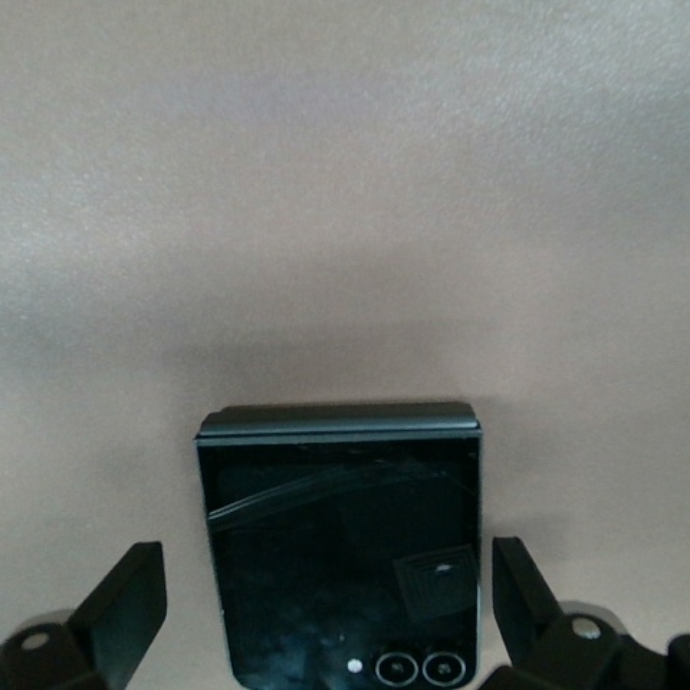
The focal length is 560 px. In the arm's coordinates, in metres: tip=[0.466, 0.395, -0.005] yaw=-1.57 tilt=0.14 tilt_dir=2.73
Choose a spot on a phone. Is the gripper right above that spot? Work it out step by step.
Phone: at (344, 506)
Spot straight below the gripper: (328, 549)
Error right in the picture ≈ 0.007 m
Error up in the picture ≈ 0.024 m
Picture right, in the arm's axes = (cos(yaw), sin(yaw)) = (cos(-1.57), sin(-1.57)) = (0.001, -1.000)
Picture up, in the arm's axes = (-sin(yaw), cos(yaw)) = (1.000, 0.001)
Move = error right × picture right + error up × picture up = 0.007 × (0.001, -1.000) + 0.024 × (1.000, 0.001) = (0.024, -0.007) m
Goal = tip + move = (0.466, 0.395) + (0.024, -0.007) = (0.490, 0.388) m
Length of the move = √(0.024² + (-0.007)²) = 0.025 m
Lined up (within 0.02 m)? 0.025 ≥ 0.02, so no
